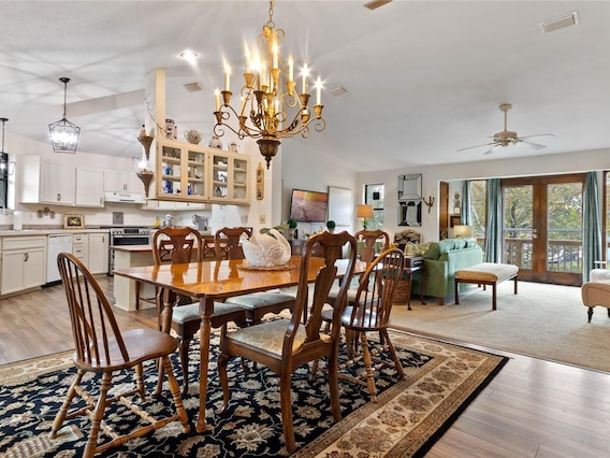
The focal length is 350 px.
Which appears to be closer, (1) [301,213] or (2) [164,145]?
(2) [164,145]

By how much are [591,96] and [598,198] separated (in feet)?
10.00

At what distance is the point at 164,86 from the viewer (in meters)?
4.37

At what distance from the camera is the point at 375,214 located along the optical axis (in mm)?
8896

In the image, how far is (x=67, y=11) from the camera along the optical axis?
8.87 feet

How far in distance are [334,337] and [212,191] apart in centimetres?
355

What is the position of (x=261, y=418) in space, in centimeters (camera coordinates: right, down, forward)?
(-24, 106, 197)

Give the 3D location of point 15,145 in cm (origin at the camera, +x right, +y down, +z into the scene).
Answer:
(-467, -134, 557)

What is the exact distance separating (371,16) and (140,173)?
10.1 feet

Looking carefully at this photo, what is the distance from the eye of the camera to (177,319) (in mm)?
2207

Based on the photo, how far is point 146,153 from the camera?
442 cm

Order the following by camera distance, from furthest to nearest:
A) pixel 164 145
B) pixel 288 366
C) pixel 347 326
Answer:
pixel 164 145 > pixel 347 326 > pixel 288 366

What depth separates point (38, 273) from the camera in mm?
5271

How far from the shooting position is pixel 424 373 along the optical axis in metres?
2.63

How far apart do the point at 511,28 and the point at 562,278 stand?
18.3ft

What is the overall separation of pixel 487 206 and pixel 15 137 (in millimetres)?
9017

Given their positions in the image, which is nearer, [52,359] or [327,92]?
[52,359]

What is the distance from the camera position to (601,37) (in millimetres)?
3284

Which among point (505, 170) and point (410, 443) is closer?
point (410, 443)

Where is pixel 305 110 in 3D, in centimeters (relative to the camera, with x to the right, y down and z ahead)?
(0, -89, 267)

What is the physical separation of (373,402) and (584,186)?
6832 mm

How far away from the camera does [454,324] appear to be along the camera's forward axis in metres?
4.04

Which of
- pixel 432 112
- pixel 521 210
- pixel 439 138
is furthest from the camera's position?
pixel 521 210
